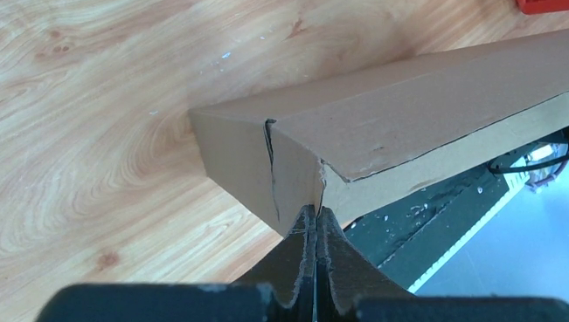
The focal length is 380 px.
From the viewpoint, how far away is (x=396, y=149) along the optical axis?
0.135 meters

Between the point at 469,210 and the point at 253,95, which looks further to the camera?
the point at 469,210

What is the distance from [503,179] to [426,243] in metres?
0.154

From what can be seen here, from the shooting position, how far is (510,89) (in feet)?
0.575

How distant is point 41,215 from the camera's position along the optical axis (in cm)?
29.9

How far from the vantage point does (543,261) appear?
549 millimetres

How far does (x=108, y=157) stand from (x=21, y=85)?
75 mm

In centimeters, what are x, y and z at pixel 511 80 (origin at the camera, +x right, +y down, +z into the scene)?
(11.8, -4.2, 18.6)

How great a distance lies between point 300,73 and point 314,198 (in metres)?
0.249

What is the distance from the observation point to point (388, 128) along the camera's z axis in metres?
0.150

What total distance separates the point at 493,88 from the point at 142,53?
260mm

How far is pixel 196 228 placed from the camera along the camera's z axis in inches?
13.53

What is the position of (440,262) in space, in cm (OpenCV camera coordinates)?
(19.7, 12.8, 45.8)

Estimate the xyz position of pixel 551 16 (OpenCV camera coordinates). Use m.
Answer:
(0.381, -0.208, 0.506)

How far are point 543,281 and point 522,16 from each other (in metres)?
0.405

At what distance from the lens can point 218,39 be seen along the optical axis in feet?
1.101

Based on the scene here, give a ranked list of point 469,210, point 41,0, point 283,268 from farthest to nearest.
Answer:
point 469,210, point 41,0, point 283,268

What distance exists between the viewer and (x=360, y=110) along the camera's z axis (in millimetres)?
169

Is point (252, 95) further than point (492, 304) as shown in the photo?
Yes

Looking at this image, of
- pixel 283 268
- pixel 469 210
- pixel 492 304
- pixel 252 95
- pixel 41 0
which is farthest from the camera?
pixel 469 210

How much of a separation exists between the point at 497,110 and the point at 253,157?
11.7cm

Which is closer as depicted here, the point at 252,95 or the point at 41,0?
the point at 41,0

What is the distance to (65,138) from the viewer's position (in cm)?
30.0
